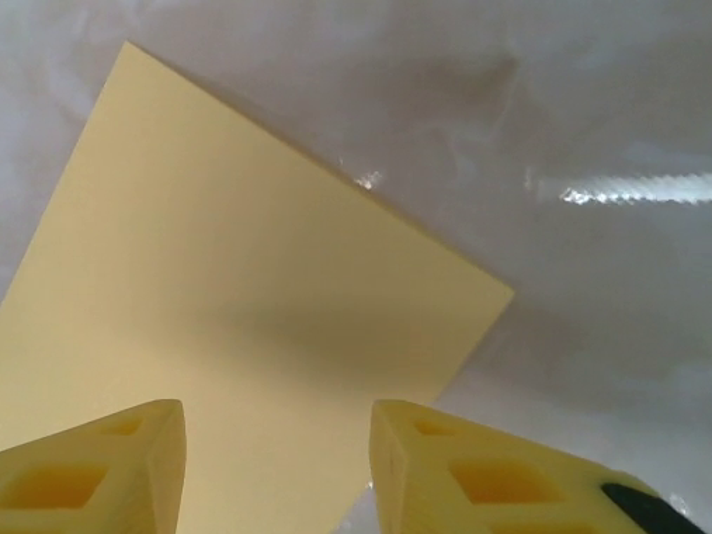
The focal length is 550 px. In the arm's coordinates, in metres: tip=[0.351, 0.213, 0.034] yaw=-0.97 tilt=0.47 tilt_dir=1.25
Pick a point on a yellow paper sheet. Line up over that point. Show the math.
Yellow paper sheet: pixel (205, 270)
Where the gripper would land: (312, 374)
Error right in the image: about -0.024 m
Error up in the image: about 0.021 m
Image right, in the arm's axes = (cos(yaw), sin(yaw)) = (cos(-0.97), sin(-0.97)) = (0.565, -0.825)
Image up, in the arm's axes = (-sin(yaw), cos(yaw)) = (0.825, 0.565)
Move = error right * image right + error up * image up = -0.024 * (0.565, -0.825) + 0.021 * (0.825, 0.565) = (0.004, 0.032) m
Goal = tip + move = (0.351, 0.213) + (0.004, 0.032) = (0.355, 0.245) m
Length of the move = sqrt(0.004^2 + 0.032^2) = 0.032 m
Already lined up (within 0.02 m)? 0.032 >= 0.02, so no
